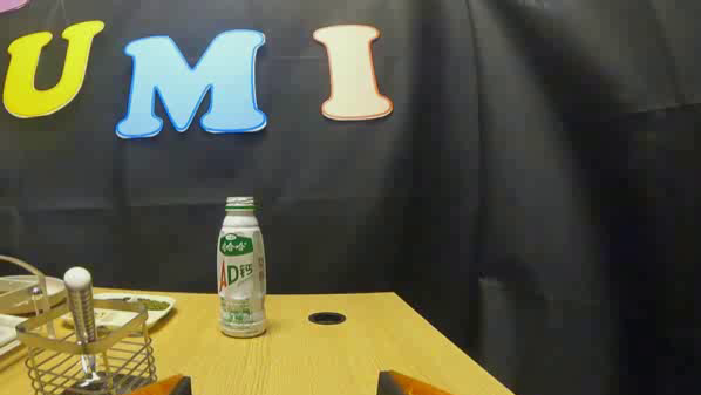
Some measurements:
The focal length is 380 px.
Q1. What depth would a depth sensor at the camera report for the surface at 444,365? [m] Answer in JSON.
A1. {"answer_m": 0.373}

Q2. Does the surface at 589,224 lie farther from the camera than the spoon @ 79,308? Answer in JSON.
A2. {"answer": true}

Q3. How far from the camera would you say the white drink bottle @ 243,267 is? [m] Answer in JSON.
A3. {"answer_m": 0.455}

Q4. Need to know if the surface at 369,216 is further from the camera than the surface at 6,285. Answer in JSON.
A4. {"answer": true}

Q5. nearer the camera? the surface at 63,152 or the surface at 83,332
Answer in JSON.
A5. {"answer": "surface at 83,332"}

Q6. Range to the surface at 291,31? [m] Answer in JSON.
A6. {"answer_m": 0.850}

